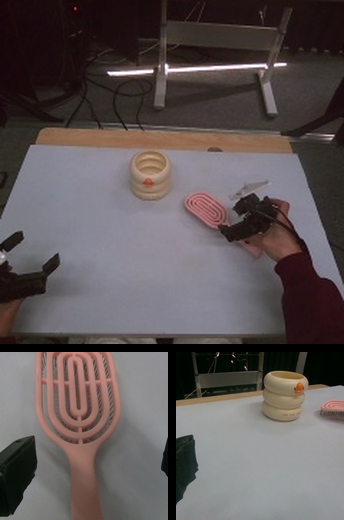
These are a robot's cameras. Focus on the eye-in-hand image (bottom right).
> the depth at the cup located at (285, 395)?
13.1 in.
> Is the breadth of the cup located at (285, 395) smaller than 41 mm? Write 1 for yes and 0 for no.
0
